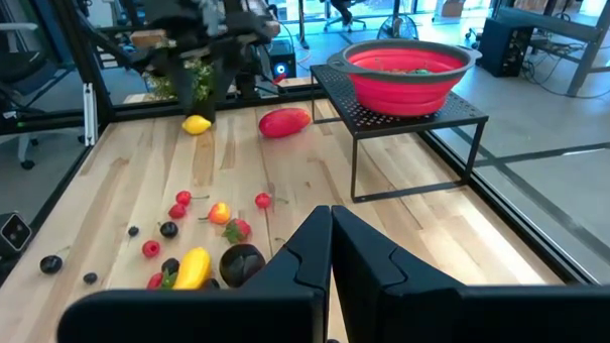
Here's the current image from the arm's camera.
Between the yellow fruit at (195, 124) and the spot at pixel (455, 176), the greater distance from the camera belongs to the yellow fruit at (195, 124).
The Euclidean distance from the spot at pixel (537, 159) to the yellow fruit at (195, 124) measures 2120 millimetres.
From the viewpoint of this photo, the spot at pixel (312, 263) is 67 millimetres away.
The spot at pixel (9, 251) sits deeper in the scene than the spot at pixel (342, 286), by 376 millimetres.
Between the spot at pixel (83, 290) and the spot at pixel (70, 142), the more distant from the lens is the spot at pixel (70, 142).
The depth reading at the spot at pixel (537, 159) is 2019 millimetres.
